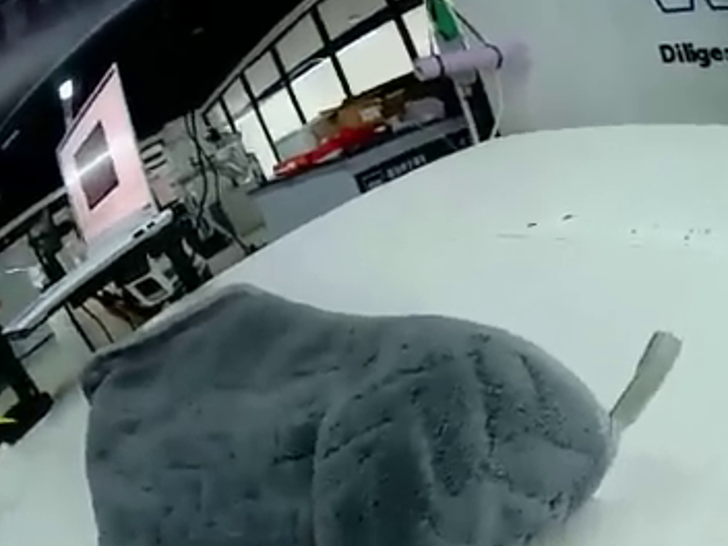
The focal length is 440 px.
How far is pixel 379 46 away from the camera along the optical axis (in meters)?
3.575

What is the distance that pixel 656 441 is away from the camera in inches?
4.99

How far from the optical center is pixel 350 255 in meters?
0.487

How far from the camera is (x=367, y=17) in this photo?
3.489 metres

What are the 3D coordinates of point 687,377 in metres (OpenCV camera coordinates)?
(0.141, 0.038, 0.147)

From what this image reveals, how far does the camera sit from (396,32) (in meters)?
3.375

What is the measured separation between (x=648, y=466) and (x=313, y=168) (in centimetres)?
228.0

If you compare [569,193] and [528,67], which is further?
[528,67]

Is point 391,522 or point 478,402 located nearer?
point 391,522

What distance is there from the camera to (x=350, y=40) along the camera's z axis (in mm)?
3770

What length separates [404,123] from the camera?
2.461 m

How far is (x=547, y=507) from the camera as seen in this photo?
0.090 metres

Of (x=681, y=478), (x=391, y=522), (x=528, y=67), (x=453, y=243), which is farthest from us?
(x=528, y=67)

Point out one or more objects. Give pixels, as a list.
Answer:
- towel [336, 449]

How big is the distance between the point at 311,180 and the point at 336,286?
205.4 centimetres

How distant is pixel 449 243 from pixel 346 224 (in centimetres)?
26.9

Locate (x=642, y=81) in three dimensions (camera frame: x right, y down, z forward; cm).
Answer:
(144.7, -112.2, 183.3)
